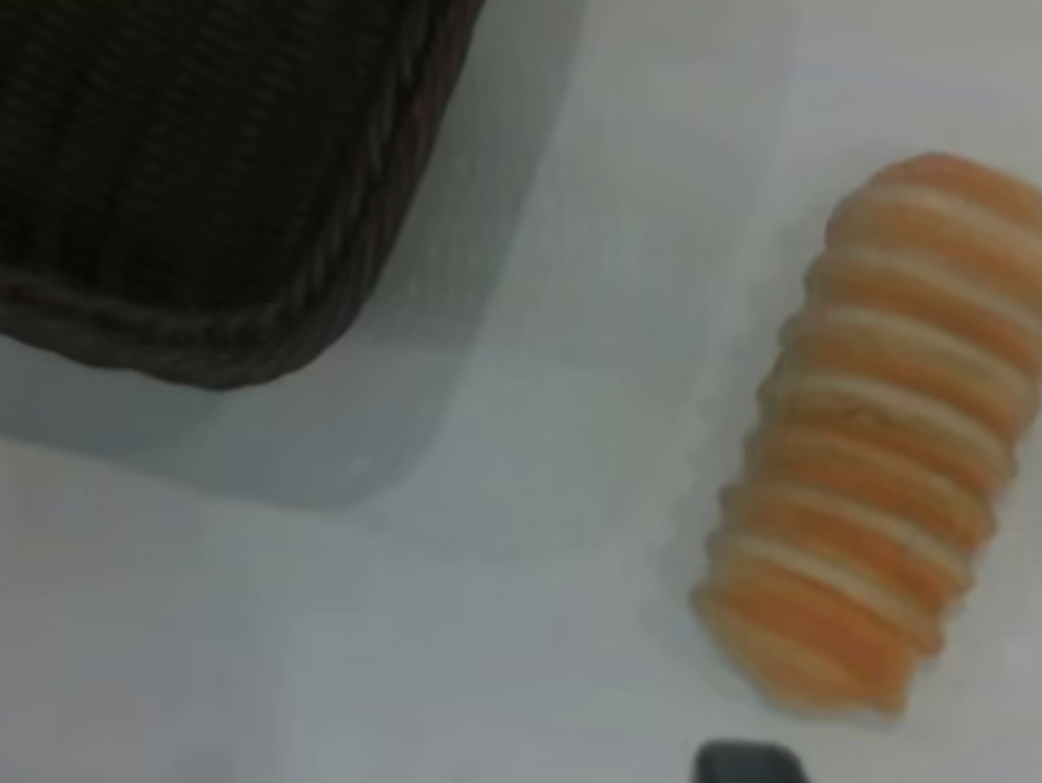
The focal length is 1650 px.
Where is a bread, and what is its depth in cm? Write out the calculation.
Location: (887, 426)
Edges: (786, 703), (987, 166)
Span in the image = sqrt((987 - 786)**2 + (703 - 166)**2) = 573 px
True span ~ 14.8 cm
Depth = focal length * true span / span in the image = 1650 * 14.8 / 573 = 42.6 cm
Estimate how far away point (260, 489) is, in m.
0.457
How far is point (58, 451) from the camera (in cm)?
46.9
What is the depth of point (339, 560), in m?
0.446
